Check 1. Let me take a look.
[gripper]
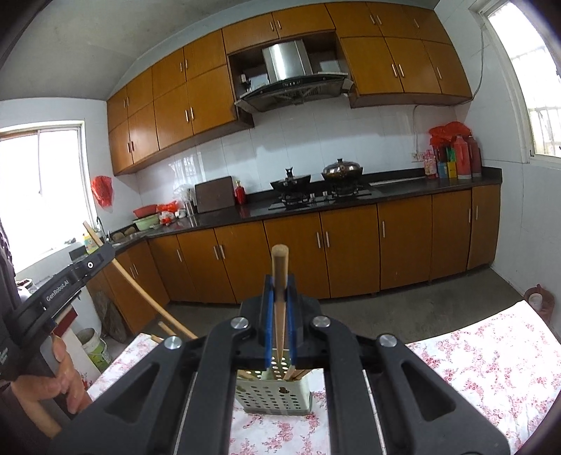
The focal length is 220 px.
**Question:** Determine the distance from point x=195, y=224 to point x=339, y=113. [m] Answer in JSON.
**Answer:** {"result_m": 1.52}

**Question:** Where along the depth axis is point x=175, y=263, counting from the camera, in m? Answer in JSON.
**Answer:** {"result_m": 1.68}

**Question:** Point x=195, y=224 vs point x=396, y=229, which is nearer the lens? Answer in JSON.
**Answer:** {"result": "point x=396, y=229"}

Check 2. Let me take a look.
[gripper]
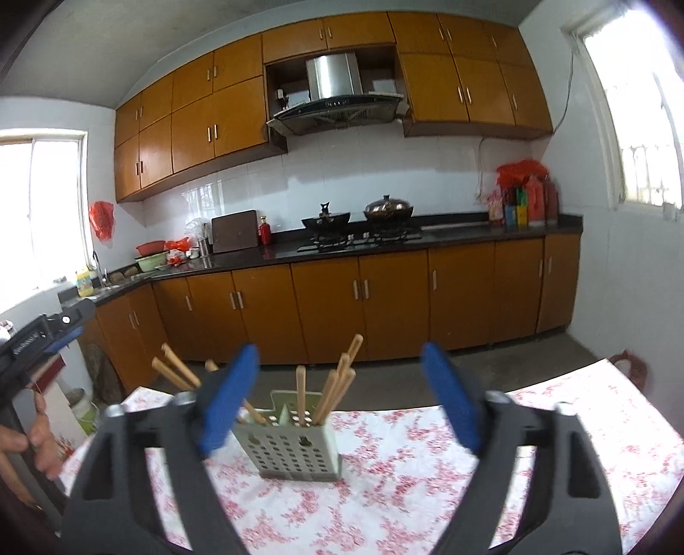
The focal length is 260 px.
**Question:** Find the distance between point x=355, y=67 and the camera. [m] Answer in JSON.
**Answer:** {"result_m": 1.30}

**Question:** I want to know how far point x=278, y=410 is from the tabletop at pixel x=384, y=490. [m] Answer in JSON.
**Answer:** {"result_m": 0.19}

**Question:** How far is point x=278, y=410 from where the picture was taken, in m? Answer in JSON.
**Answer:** {"result_m": 0.33}

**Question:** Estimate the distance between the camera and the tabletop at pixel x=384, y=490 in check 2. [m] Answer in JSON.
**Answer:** {"result_m": 0.27}

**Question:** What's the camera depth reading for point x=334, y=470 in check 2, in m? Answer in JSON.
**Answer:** {"result_m": 0.29}

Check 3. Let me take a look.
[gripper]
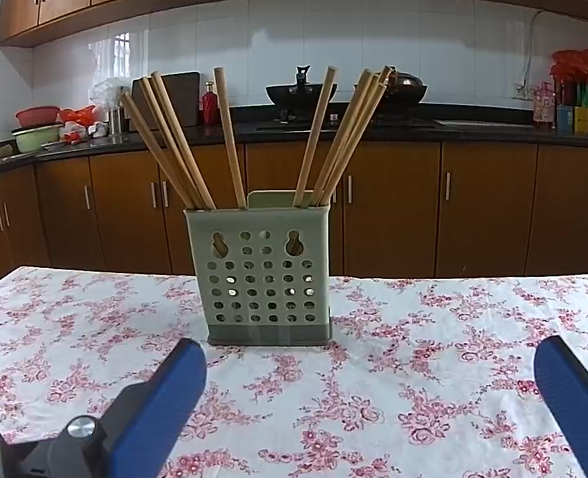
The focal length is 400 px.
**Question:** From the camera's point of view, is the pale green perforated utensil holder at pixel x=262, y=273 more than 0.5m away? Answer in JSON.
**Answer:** {"result": false}

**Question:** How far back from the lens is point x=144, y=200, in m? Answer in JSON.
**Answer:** {"result_m": 1.61}

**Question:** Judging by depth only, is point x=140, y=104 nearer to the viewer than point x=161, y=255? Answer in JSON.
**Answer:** {"result": false}

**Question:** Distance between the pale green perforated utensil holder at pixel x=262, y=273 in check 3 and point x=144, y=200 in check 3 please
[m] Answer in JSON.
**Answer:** {"result_m": 1.40}

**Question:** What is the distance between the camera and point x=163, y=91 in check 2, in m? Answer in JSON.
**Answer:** {"result_m": 1.34}

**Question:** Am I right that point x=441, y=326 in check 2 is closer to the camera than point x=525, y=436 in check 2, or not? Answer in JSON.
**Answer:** {"result": false}

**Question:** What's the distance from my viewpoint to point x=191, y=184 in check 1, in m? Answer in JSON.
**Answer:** {"result_m": 2.07}

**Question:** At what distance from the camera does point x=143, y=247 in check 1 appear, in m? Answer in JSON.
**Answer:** {"result_m": 1.63}

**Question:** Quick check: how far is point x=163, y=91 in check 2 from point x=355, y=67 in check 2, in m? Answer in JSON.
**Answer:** {"result_m": 1.55}

